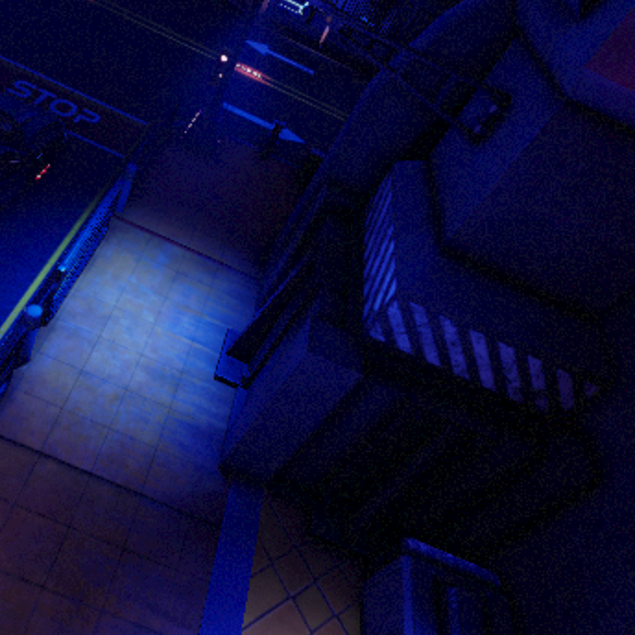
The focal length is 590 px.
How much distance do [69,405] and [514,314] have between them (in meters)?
5.82

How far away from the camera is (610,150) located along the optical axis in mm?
5991

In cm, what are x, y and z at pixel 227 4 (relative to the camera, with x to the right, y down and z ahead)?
(-354, -1245, 2182)

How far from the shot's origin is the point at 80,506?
7268mm

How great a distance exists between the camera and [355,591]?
8516 millimetres

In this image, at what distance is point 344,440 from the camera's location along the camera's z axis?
8.11 meters

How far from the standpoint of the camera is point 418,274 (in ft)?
22.4

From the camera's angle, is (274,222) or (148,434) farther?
(274,222)

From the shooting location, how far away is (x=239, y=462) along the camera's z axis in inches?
332

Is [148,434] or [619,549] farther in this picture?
[148,434]

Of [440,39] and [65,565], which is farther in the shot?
[440,39]

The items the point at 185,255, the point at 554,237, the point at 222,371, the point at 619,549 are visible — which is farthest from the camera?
the point at 185,255

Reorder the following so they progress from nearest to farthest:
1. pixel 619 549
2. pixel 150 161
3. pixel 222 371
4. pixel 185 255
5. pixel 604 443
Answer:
1. pixel 619 549
2. pixel 604 443
3. pixel 222 371
4. pixel 185 255
5. pixel 150 161

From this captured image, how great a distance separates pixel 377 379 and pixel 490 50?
186 inches

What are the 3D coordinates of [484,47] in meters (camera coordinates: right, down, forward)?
(2.24, -3.72, 8.09)

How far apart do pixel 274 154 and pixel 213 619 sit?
11.5 metres

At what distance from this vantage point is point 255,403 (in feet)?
26.5

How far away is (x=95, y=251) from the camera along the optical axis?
32.7 ft

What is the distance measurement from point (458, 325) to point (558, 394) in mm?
1571

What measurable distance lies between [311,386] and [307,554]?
8.68ft

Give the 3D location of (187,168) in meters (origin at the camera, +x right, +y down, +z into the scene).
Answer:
(-3.01, -3.43, 12.95)

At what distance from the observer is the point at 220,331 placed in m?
10.3

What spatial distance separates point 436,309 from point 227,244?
6006 millimetres
